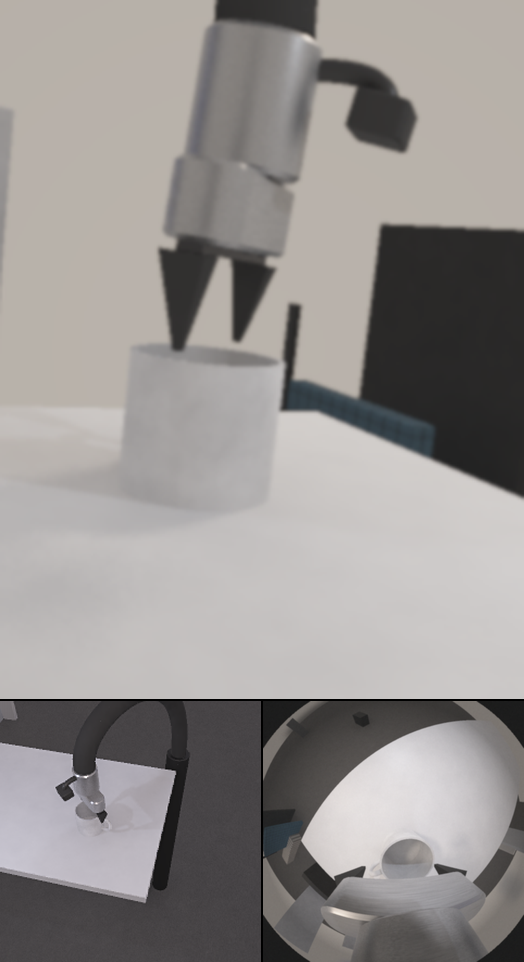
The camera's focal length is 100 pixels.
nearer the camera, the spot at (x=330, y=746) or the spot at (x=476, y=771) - The spot at (x=476, y=771).
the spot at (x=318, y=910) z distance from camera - 730 mm.
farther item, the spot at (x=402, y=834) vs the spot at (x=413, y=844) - The spot at (x=413, y=844).
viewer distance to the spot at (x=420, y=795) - 197 mm.
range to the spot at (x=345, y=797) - 191 mm.
